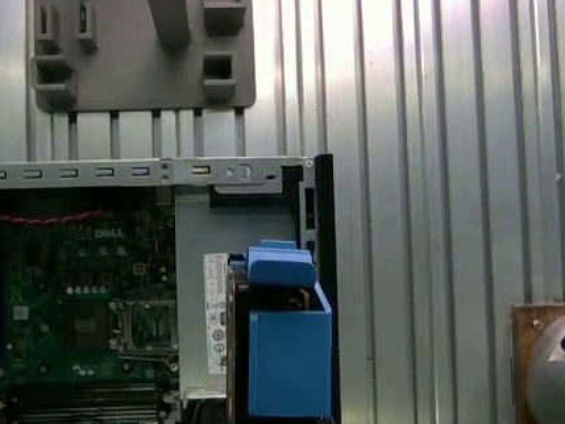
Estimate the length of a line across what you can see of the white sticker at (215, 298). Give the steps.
Physical size ≈ 7.7 cm
Opposite edges: (215, 254), (215, 374)
Size in the image = 374 − 254 = 120 px
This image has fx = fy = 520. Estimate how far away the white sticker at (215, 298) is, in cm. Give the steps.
Distance = focal length × physical size ÷ size in the image = 520 × 7.7 ÷ 120 = 33.4 cm
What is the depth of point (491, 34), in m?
0.514
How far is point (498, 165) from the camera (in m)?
0.509
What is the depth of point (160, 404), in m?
0.467
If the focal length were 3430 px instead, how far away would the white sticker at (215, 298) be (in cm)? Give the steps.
Distance = focal length × physical size ÷ size in the image = 3430 × 7.7 ÷ 120 = 220.1 cm
